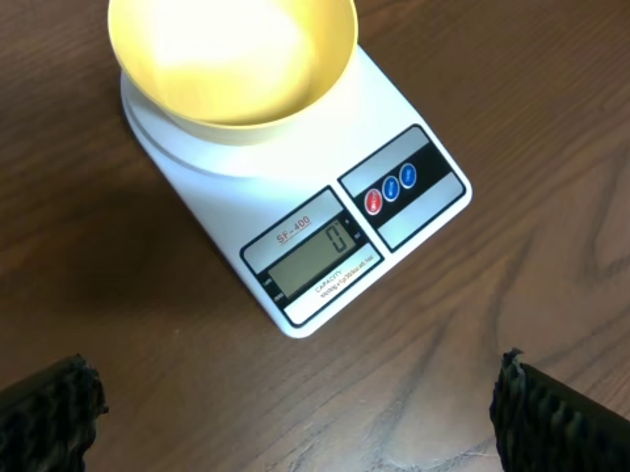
Input: Relative to my fingertips, how far to the side is the digital kitchen scale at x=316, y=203?
Output: 9 millimetres right
Input: How far past the fingertips, in the pointing direction, is the yellow bowl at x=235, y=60?
A. 382 millimetres
B. 803 millimetres
C. 182 millimetres
D. 86 millimetres
Output: C
Input: How far forward must the end effector still travel before its fingertips draw level with the display?
A. 241 millimetres
B. 147 millimetres
Output: B
Input: Gripper pointing at the blue button at x=407, y=171 with under 30 millimetres of offset from its axis?
A. Yes
B. No
Output: B
